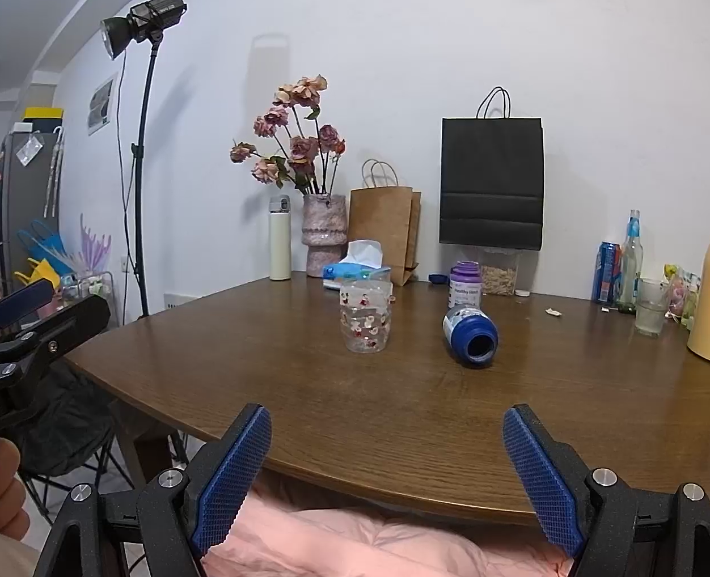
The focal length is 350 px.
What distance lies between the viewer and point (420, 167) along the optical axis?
3.040ft

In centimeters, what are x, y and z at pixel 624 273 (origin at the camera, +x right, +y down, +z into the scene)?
(69.7, -5.2, 71.0)

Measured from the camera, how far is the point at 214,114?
1173mm

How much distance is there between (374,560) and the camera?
17.6cm

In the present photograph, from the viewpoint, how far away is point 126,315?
1.625m

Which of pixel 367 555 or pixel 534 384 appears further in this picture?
pixel 534 384

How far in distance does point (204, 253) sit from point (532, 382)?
1.273 metres

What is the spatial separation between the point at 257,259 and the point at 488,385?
100.3 centimetres

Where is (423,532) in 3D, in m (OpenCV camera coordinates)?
(0.049, 0.187, 0.216)

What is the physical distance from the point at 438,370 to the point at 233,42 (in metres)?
1.427

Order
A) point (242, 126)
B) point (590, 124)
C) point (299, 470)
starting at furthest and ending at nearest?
point (242, 126)
point (590, 124)
point (299, 470)

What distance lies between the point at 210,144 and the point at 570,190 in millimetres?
1251

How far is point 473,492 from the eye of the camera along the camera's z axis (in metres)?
0.204

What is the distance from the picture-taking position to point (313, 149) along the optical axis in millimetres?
846

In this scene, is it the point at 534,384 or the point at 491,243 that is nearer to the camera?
the point at 534,384

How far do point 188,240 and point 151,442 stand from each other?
102.1 cm

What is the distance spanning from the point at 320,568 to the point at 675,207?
1.107 m

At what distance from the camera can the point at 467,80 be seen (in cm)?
82.2

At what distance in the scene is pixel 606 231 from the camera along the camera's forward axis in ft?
2.466

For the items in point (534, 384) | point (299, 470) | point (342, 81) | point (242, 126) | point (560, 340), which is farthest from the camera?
point (242, 126)

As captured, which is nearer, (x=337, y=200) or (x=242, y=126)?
(x=337, y=200)

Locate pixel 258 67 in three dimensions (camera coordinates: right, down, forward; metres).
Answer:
(-0.370, -0.815, 1.065)

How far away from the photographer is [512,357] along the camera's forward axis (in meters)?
0.440
